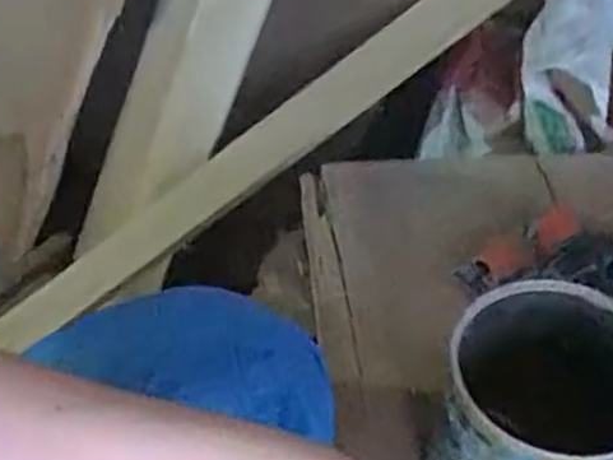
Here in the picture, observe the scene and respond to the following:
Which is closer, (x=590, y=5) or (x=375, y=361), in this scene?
(x=375, y=361)

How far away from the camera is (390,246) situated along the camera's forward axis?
60.7cm

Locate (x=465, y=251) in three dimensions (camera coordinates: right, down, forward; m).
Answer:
(0.107, 0.015, 0.587)

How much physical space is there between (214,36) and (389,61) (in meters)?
0.178

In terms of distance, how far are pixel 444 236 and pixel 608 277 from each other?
0.117 m

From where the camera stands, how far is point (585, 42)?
25.68 inches

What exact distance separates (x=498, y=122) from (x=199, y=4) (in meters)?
0.301

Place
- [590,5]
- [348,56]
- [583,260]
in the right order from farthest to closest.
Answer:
[348,56] > [590,5] > [583,260]

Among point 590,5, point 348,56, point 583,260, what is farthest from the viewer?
point 348,56

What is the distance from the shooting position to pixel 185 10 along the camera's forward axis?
2.753 ft

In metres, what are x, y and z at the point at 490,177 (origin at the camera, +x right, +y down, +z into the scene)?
(0.133, -0.038, 0.639)

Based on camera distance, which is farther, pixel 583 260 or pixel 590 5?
pixel 590 5

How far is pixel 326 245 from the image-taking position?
2.020 feet

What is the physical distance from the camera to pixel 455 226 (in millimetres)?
605

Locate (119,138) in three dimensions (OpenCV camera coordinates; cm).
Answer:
(-20.7, -10.1, 92.1)

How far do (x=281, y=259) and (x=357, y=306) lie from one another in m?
0.199

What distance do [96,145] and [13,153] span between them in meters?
0.135

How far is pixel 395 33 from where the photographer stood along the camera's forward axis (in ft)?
2.550

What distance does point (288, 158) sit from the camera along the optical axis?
2.524 feet

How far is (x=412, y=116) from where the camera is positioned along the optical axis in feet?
2.589

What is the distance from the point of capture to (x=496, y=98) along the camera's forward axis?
78.7cm

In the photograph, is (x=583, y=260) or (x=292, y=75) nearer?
(x=583, y=260)

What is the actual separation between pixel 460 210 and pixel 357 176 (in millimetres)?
90
